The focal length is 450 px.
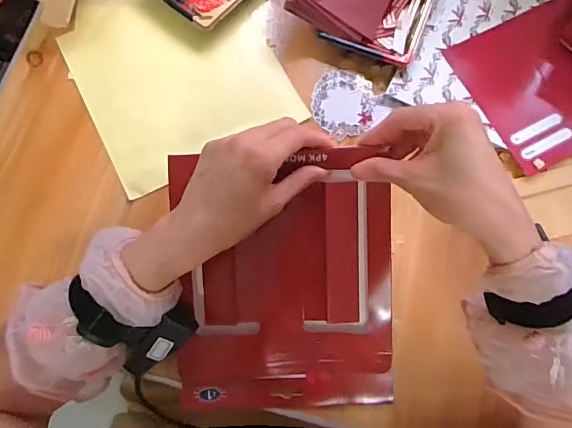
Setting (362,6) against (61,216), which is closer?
(61,216)

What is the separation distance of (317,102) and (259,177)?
0.199 meters

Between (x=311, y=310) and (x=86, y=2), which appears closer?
(x=311, y=310)

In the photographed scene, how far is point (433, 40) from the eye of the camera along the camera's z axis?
52.0 cm

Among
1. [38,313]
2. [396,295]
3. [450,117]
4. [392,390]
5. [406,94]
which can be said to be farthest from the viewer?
[406,94]

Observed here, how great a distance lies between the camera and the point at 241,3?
532 millimetres

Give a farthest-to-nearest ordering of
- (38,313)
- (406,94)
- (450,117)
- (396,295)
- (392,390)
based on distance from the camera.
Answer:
(406,94), (396,295), (392,390), (38,313), (450,117)

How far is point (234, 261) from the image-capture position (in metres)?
0.402

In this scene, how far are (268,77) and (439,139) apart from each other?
9.83 inches

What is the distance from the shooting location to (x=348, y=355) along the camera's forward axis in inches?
16.09

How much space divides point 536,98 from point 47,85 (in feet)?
1.882

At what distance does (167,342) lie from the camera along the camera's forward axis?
0.383m

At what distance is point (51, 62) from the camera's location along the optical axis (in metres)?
0.511

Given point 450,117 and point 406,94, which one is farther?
point 406,94

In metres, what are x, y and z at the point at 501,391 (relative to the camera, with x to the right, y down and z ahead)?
(0.159, 0.131, 0.331)

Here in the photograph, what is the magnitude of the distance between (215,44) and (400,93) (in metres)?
0.219

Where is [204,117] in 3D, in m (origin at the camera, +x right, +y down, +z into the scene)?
(-0.090, -0.107, 0.493)

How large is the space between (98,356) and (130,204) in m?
0.161

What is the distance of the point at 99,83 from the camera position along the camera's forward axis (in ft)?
1.620

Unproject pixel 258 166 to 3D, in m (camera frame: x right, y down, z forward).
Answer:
(-0.020, -0.036, 0.338)

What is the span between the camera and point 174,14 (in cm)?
51.7

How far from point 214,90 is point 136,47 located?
100mm

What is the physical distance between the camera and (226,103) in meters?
0.498
